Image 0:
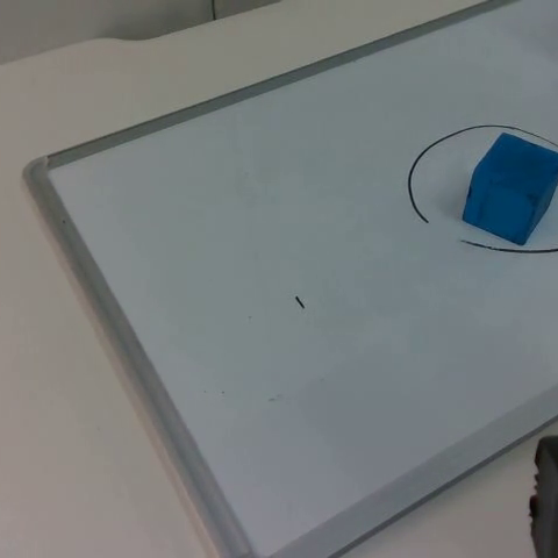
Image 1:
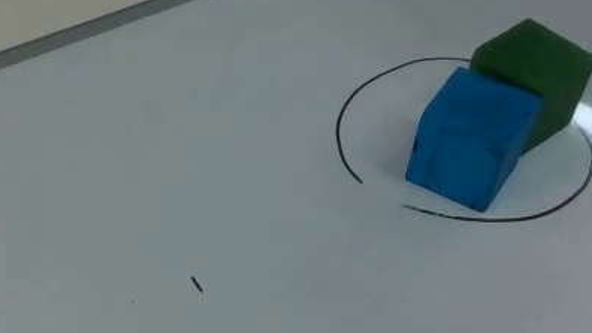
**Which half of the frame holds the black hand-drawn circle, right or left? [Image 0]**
right

